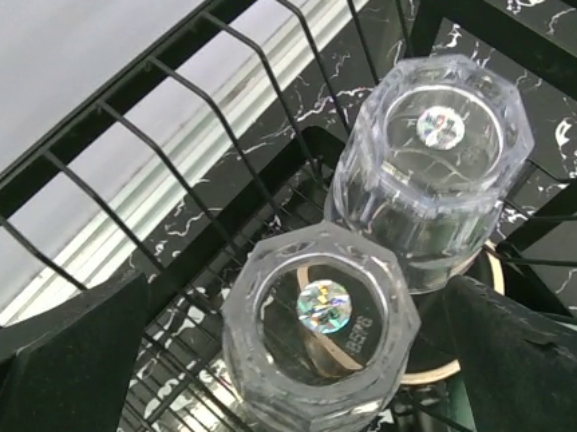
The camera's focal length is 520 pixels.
The distance from the camera to the surface at (x=186, y=405) is 37 cm.
As the crow flies, the surface at (x=441, y=151) to the surface at (x=259, y=133) is 31 cm.
The surface at (x=186, y=405) and the surface at (x=439, y=353) are 21 cm apart.
The surface at (x=131, y=142) and the surface at (x=214, y=412) sit about 22 cm from each other.
The camera sees the surface at (x=439, y=353) at a depth of 24 cm.
As far as I can tell, the surface at (x=193, y=4) is 40 cm from the camera.
The scene depth at the surface at (x=259, y=133) is 45 cm.
